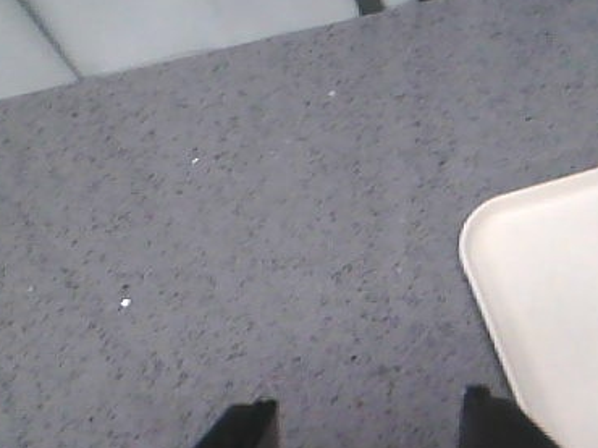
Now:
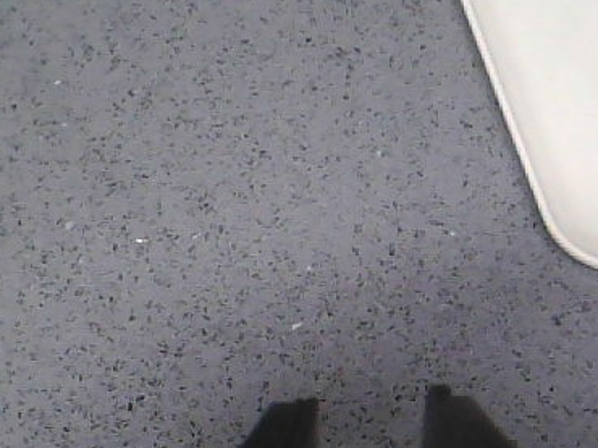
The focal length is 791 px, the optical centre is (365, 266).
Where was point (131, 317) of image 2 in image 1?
out of view
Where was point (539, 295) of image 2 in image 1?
out of view
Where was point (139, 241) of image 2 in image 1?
out of view
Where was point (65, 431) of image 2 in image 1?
out of view
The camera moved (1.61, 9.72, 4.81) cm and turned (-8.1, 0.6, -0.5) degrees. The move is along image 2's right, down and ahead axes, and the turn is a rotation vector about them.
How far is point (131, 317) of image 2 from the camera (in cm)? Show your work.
Match in image 1: out of view, so can't triangulate
Depth by eye ≈ 34.5 cm
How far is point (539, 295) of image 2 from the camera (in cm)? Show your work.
Match in image 1: out of view, so can't triangulate
Depth by eye ≈ 33.7 cm
